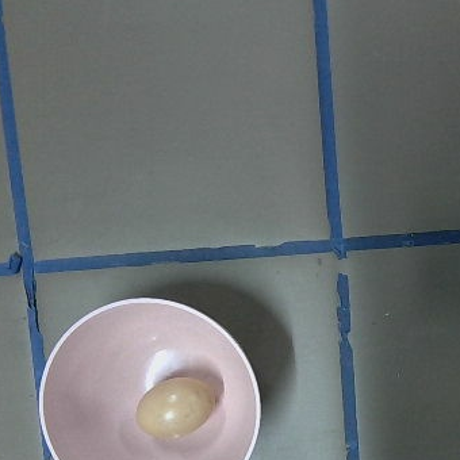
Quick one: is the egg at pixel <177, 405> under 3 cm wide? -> no
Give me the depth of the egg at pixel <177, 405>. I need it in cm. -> 44.9
